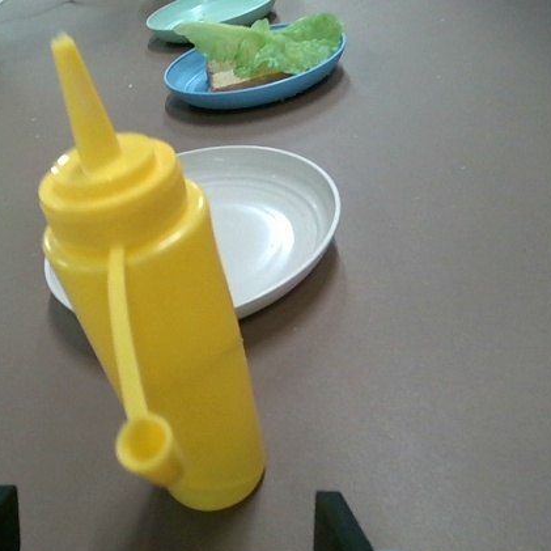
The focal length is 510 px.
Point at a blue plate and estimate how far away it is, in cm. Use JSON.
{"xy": [185, 77], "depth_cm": 57.6}
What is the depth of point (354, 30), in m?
0.613
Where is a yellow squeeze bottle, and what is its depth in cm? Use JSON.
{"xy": [130, 245], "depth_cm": 13.0}
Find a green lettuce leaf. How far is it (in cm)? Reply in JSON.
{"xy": [293, 49], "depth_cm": 51.1}
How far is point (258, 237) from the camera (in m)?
0.341
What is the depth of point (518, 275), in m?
0.276
